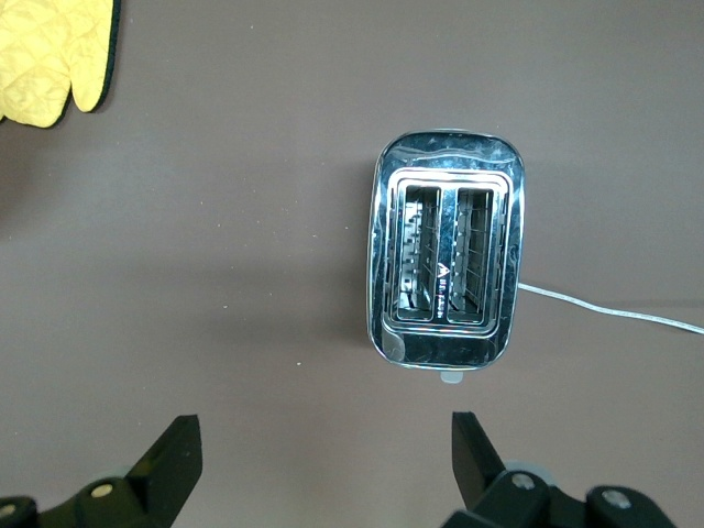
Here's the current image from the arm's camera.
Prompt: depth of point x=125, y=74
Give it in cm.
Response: roughly 61.6 centimeters

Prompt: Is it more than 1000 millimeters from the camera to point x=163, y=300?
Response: nope

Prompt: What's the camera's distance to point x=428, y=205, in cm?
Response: roughly 48.9 centimeters

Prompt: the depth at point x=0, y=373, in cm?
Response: roughly 68.6 centimeters

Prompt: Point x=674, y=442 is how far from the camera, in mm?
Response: roughly 617 millimeters

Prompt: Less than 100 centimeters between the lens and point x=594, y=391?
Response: yep

